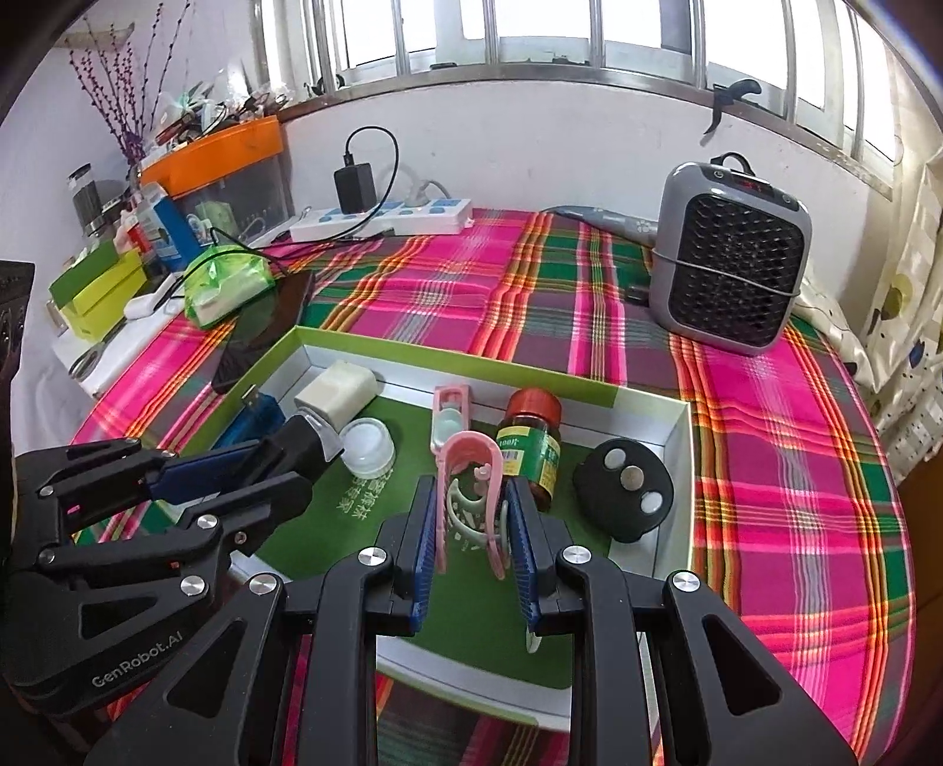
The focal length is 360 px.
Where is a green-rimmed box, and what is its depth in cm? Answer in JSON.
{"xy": [470, 658], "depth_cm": 11.4}
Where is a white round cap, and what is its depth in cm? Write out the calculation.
Pixel: (368, 456)
Opposite edges: (364, 418), (370, 478)
Size in the image = sqrt((370 - 364)^2 + (478 - 418)^2) = 60 px
Actual size ≈ 3.0 cm
Distance from the camera = focal length * actual size / size in the image = 360 * 3.0 / 60 = 18.0 cm
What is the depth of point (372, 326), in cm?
27.0
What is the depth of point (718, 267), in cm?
18.8
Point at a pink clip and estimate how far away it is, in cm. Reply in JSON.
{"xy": [466, 448], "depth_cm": 12.3}
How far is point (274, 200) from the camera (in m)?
0.522
